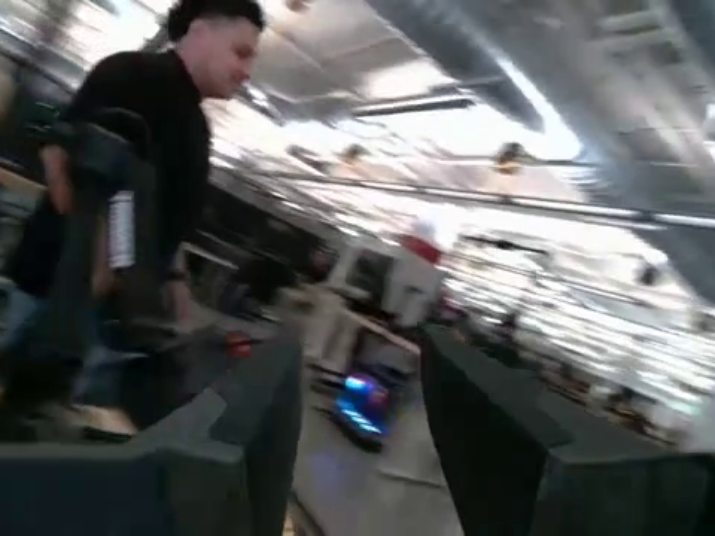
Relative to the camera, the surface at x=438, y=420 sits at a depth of 0.10 m.
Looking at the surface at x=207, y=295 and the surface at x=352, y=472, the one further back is the surface at x=207, y=295.
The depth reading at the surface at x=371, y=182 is 5.19 m.
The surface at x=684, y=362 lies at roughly 4.68 m from the camera.
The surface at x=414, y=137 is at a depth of 4.75 m.
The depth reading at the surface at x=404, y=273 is 4.35 m.
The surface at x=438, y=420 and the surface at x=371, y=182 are 5.19 m apart.
